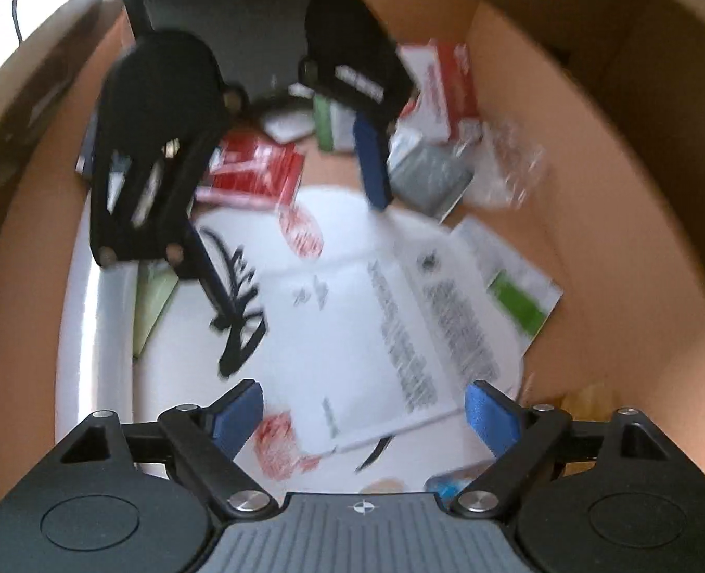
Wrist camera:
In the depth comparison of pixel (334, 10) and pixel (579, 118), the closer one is pixel (334, 10).
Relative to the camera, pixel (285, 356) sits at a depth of 17.5 cm.
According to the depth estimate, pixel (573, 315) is 21.5 cm from the camera.
